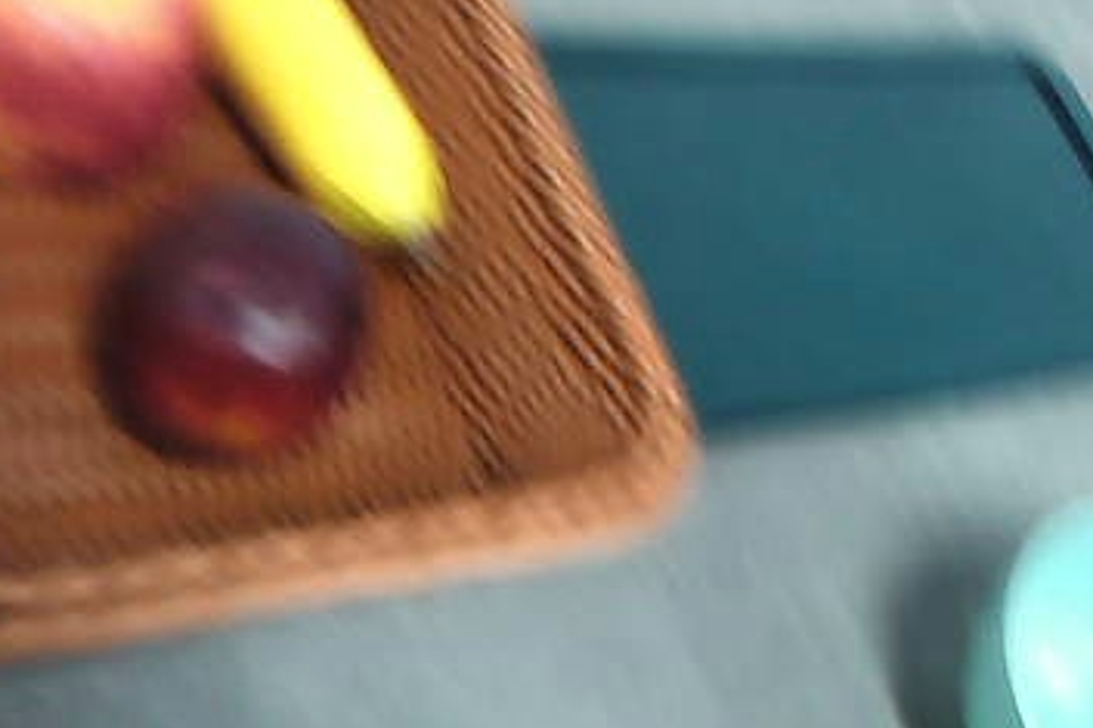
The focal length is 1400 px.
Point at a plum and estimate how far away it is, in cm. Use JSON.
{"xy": [230, 326], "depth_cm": 30.9}
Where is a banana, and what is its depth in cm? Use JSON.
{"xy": [277, 23], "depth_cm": 37.4}
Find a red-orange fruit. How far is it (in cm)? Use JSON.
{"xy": [41, 13], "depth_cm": 31.9}
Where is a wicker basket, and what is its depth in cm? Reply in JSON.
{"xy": [599, 348], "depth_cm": 35.8}
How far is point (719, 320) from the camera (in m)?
0.450
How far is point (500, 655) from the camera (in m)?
0.369
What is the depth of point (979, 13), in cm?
59.2
